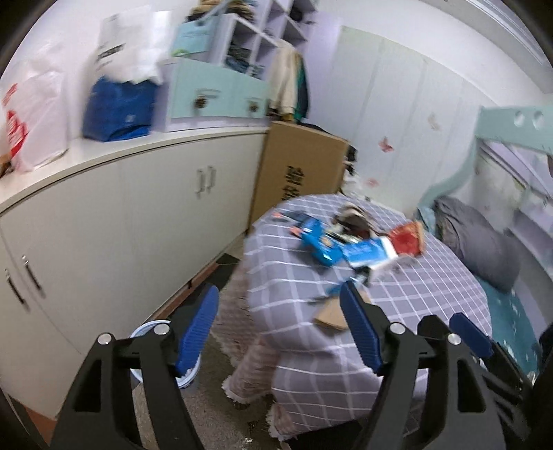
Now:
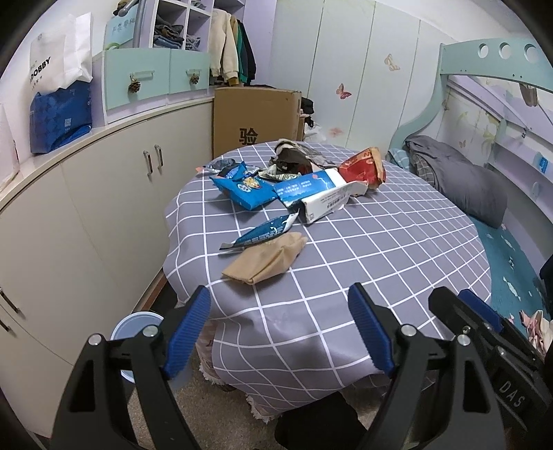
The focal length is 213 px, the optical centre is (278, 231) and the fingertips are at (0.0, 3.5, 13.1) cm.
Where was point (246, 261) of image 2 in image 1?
[333, 311]
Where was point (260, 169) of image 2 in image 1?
[328, 226]
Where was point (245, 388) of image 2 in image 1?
[291, 407]
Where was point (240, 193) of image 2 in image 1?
[323, 251]
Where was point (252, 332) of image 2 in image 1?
[330, 363]
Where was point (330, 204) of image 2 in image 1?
[382, 269]
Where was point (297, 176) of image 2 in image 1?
[359, 240]
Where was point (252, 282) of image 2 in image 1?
[341, 328]
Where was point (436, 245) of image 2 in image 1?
[453, 310]
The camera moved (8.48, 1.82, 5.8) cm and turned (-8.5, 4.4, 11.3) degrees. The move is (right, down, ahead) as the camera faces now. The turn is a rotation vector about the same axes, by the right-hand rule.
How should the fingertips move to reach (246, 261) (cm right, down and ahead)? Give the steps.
Match in image 1: (333, 311)
Lens distortion: too large to triangulate
Depth ≈ 18.1 cm
Right of the camera = (x - centre x) · depth / focal length = (246 - 278) · 18.1 / 213 = -2.7 cm
Down from the camera = (y - centre y) · depth / focal length = (261 - 231) · 18.1 / 213 = 2.5 cm
Offset = (right, down, depth) - fingertips = (-2.7, 2.5, 18.1) - (0.0, 3.5, 13.1) = (-2.7, -1.0, 5.0) cm
Between the fingers? no
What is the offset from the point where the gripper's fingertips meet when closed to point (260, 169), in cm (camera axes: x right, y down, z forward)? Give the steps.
Match in image 1: (328, 226)
Lens distortion: small
With the camera's turn undone = (328, 226) rotated by (8.5, -4.4, -11.3) degrees = (307, 186)
Parallax in x = 307 - 260 = 47 px
Pixels from centre = 307 - 278 = 29 px
Depth = (focal length · move right - pixels from centre · move ahead) / parallax = (213 · 8.48 - 29 · 5.8) / 47 = (1806.24 - 168.2) / 47 = 1638.04 / 47 = 34.9 cm
Right of the camera ≈ -3.1 cm
Down from the camera ≈ -10.5 cm
Offset = (right, down, depth) - fingertips = (-3.1, -10.5, 34.9) - (0.0, 3.5, 13.1) = (-3.1, -14.0, 21.8) cm
Between the fingers? no
